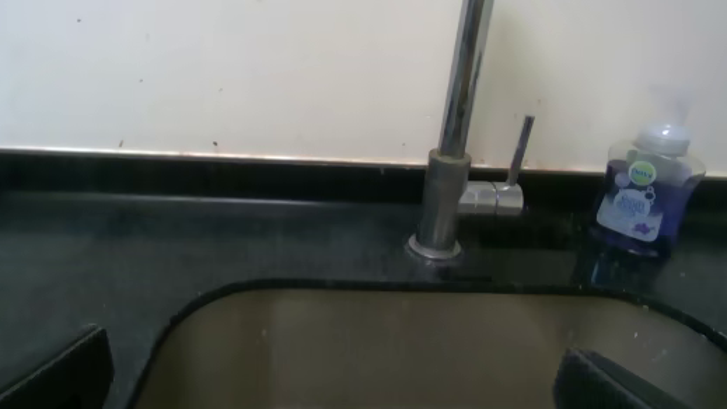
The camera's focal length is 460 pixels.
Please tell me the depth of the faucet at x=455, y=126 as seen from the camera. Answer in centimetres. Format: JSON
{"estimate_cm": 32.5}
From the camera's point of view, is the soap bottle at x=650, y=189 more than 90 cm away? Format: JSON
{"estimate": false}
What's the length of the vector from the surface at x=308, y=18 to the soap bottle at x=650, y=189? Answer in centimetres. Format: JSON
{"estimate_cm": 30.2}
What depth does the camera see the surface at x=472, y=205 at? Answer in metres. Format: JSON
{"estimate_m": 0.340}
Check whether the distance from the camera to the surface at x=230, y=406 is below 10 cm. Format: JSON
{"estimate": false}
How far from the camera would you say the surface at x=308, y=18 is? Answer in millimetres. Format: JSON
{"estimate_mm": 382}
